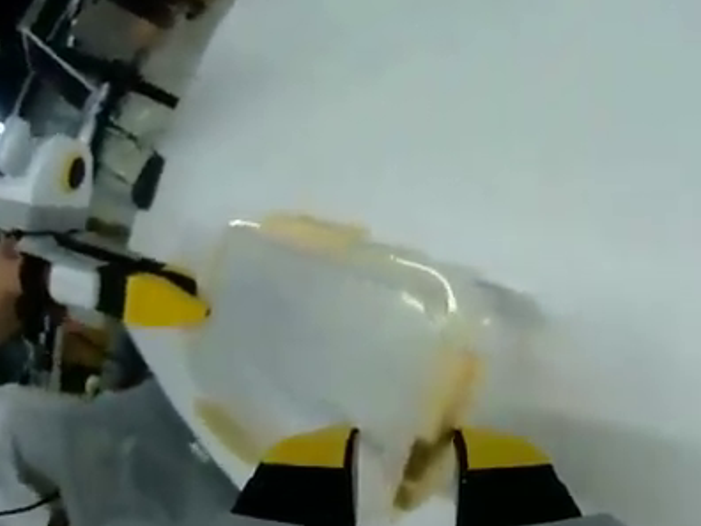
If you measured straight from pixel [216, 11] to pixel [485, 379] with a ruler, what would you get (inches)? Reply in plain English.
169.1 inches

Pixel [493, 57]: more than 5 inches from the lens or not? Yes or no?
yes

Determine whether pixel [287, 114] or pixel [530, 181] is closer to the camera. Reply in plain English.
Closer: pixel [530, 181]

